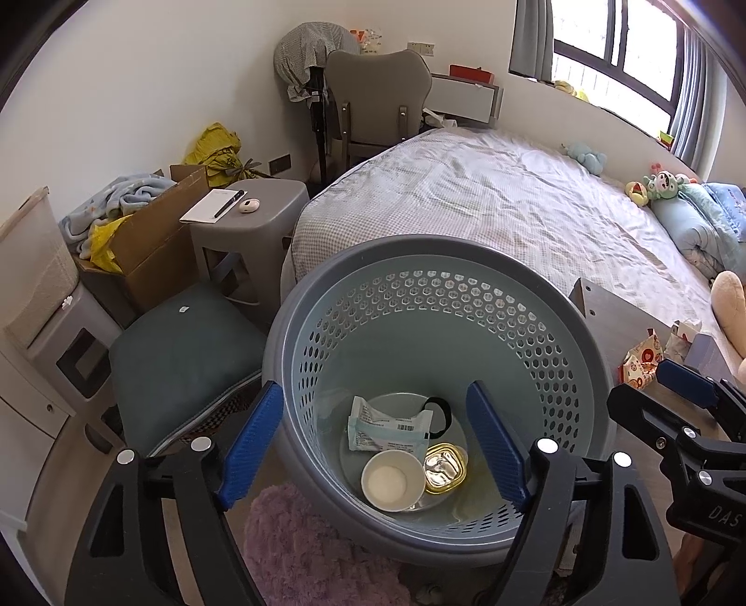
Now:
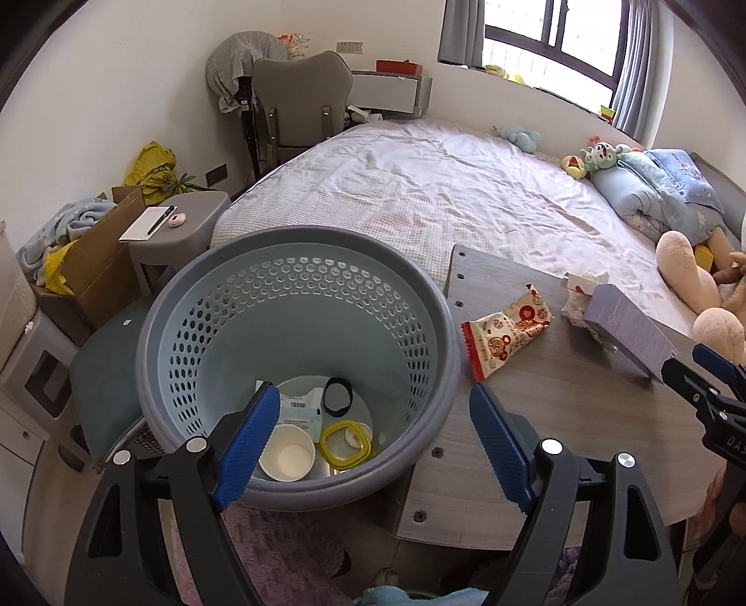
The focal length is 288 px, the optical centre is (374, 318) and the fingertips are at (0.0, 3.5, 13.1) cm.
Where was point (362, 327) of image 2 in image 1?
[486, 352]
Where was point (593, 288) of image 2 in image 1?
[693, 336]
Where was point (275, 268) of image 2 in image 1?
[411, 279]
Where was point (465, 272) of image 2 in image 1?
[594, 308]
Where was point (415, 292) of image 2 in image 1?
[565, 326]
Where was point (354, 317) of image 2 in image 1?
[480, 340]
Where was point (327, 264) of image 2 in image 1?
[469, 282]
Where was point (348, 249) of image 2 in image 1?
[496, 270]
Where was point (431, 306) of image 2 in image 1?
[586, 343]
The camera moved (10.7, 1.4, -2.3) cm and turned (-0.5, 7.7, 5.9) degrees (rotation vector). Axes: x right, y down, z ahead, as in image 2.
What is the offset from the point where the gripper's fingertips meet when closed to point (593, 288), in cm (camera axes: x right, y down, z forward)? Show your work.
In image 1: (693, 336)
Lens distortion: too large to triangulate
Depth by eye ~ 23.4 cm
Right of the camera ~ 22.8 cm
Down from the camera ~ -3.1 cm
Offset = (right, down, depth) - fingertips = (22.8, -3.1, 23.4) - (0.0, 3.5, 13.1) = (22.8, -6.6, 10.3) cm
Would closing now pinch that exact spot? no
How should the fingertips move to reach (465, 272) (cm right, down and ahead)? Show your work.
In image 1: (594, 308)
Lens distortion: too large to triangulate
Depth by eye ~ 30.5 cm
Right of the camera ~ 10.1 cm
Down from the camera ~ -5.1 cm
Offset = (right, down, depth) - fingertips = (10.1, -5.1, 30.5) - (0.0, 3.5, 13.1) = (10.1, -8.6, 17.4) cm
Would closing now pinch that exact spot? no
